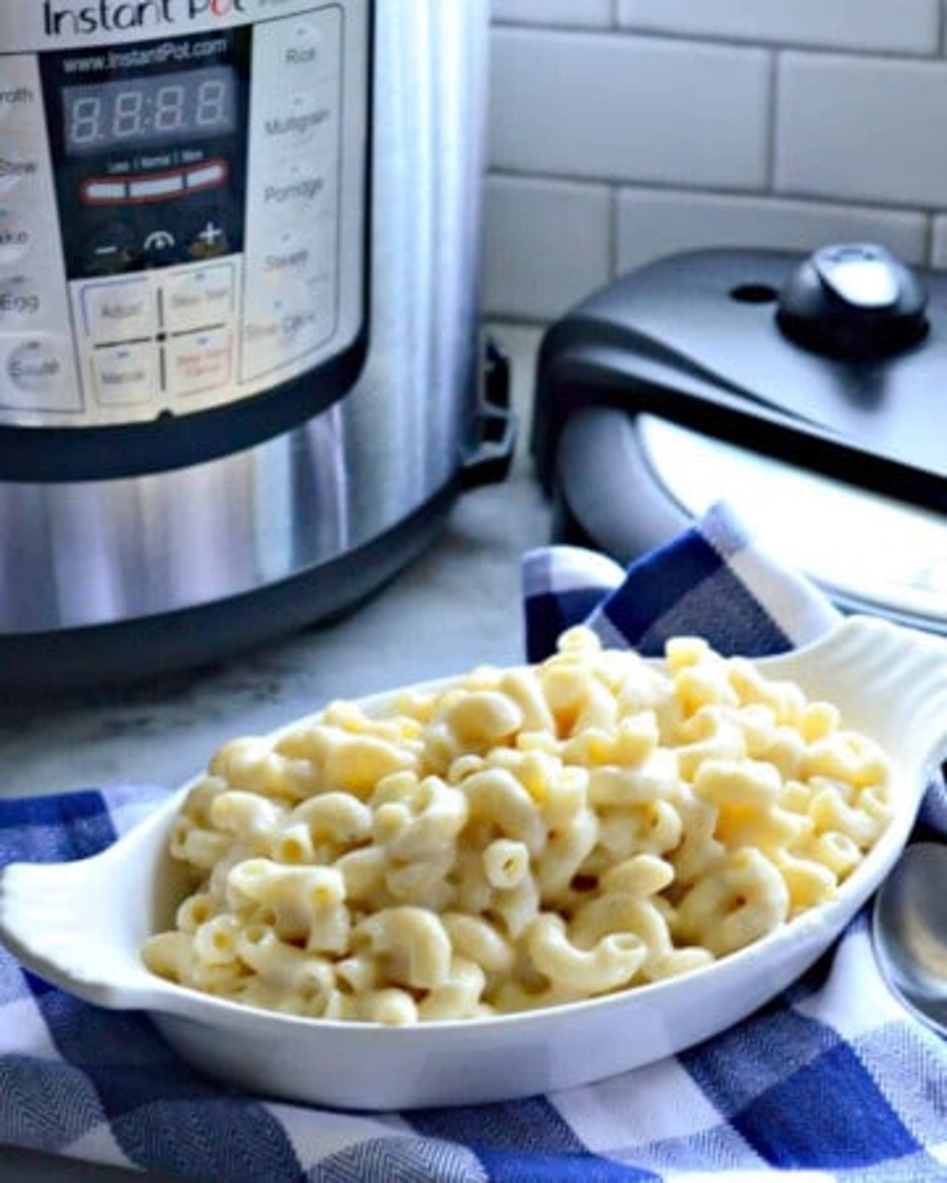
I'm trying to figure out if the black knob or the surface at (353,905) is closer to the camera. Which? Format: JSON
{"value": "surface at (353,905)"}
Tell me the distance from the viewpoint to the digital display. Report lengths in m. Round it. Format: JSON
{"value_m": 1.3}
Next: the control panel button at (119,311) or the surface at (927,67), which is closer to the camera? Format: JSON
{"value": "control panel button at (119,311)"}
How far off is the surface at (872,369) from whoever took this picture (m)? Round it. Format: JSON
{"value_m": 1.5}
